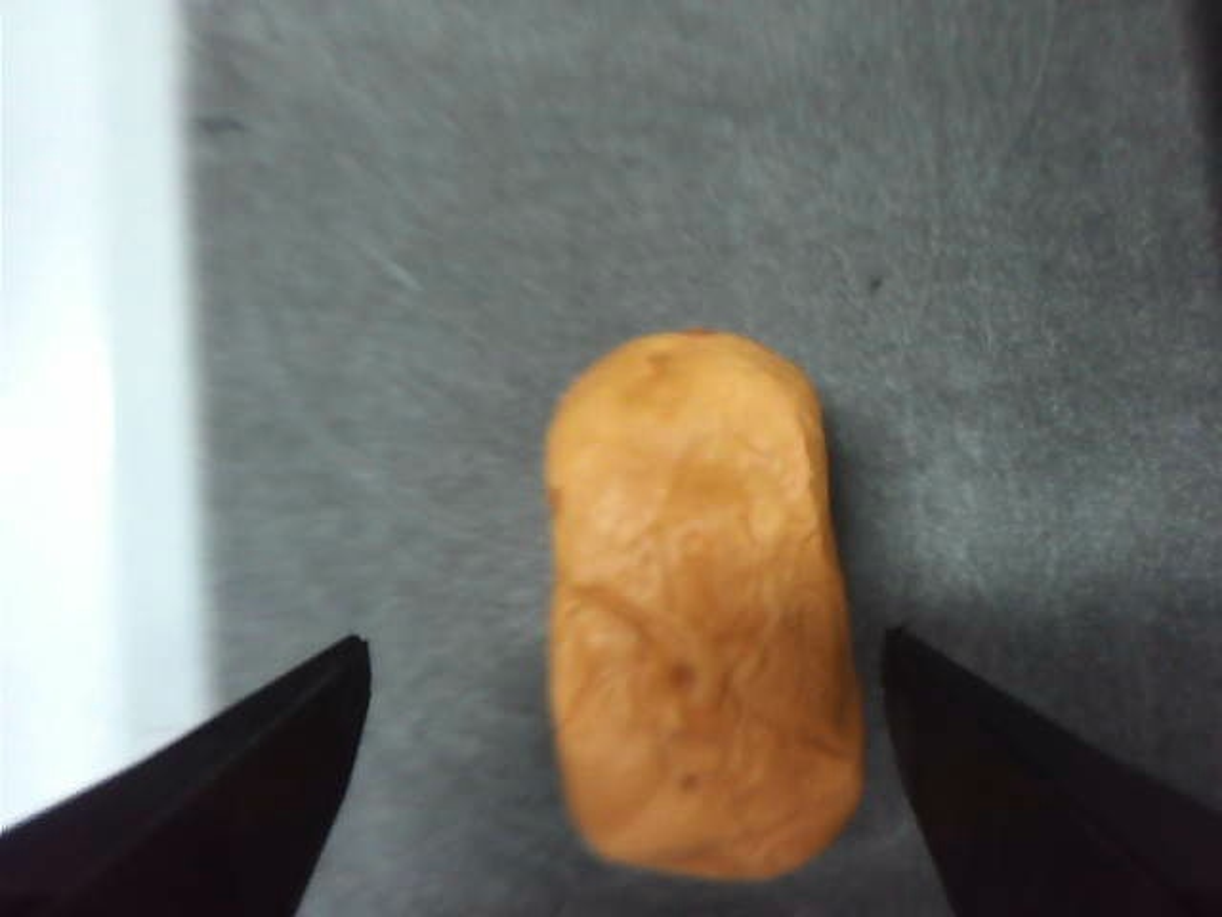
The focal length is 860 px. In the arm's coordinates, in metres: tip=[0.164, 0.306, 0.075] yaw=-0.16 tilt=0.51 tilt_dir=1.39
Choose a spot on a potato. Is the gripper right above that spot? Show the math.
Potato: pixel (697, 602)
Going straight down, the gripper lands at: (632, 661)
Offset right in the image ≈ 0.010 m
Offset up in the image ≈ 0.009 m
Image right, in the arm's axes = (cos(yaw), sin(yaw)) = (cos(-0.16), sin(-0.16)) = (0.987, -0.159)
Image up, in the arm's axes = (-sin(yaw), cos(yaw)) = (0.159, 0.987)
Move = offset right × image right + offset up × image up = 0.010 × (0.987, -0.159) + 0.009 × (0.159, 0.987) = (0.011, 0.007) m
Goal = tip + move = (0.164, 0.306) + (0.011, 0.007) = (0.175, 0.313) m
Length of the move = √(0.011² + 0.007²) = 0.013 m
Lined up (within 0.02 m)? 0.013 < 0.02, so yes
